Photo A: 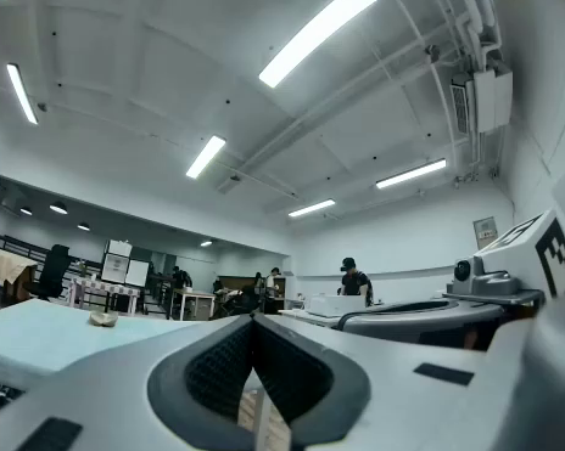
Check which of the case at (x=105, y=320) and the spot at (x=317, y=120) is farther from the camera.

The spot at (x=317, y=120)

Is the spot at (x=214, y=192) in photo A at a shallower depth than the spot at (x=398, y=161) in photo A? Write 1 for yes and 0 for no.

0

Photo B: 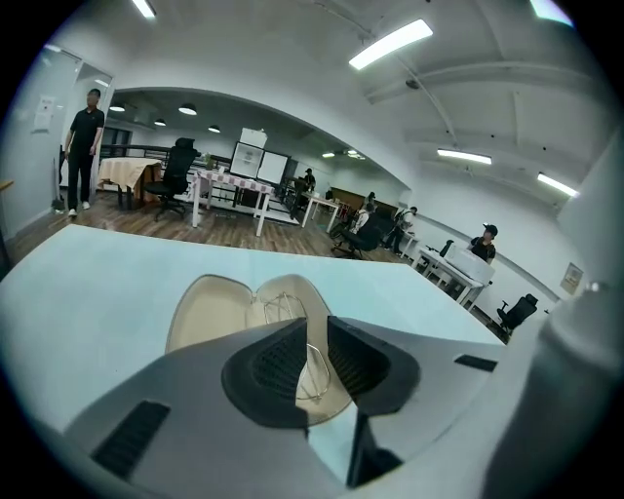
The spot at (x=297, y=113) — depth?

2.22m

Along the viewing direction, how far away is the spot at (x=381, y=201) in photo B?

5.51m

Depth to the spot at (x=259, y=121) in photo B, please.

4.28m

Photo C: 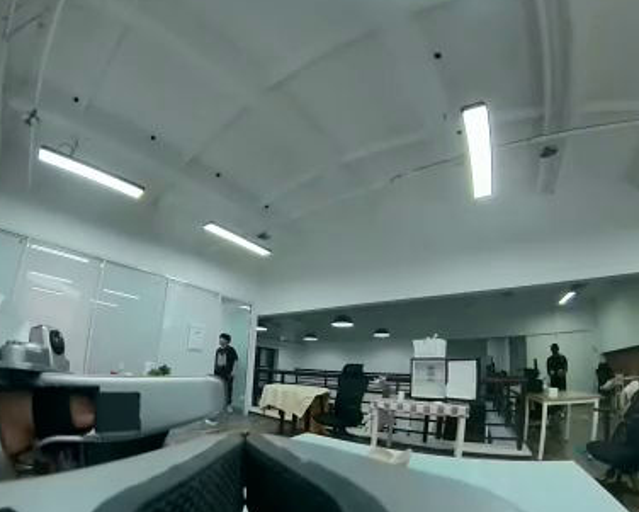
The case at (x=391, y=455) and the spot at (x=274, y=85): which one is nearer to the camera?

The case at (x=391, y=455)

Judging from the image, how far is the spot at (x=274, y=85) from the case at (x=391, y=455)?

3.12m

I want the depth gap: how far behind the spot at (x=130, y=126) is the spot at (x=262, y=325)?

3.11m

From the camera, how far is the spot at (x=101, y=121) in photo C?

2.28m

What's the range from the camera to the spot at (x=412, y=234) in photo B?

4.19m

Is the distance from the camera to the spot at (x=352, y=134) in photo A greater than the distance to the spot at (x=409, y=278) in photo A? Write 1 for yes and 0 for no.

0

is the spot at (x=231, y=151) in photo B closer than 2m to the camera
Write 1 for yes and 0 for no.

0

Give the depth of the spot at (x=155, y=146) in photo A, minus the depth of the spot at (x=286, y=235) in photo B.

0.69m

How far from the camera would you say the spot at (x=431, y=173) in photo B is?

3.61m

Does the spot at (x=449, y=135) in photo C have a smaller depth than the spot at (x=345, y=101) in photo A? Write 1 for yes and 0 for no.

0

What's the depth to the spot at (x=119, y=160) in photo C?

2.80m

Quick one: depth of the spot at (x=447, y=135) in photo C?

3.07m

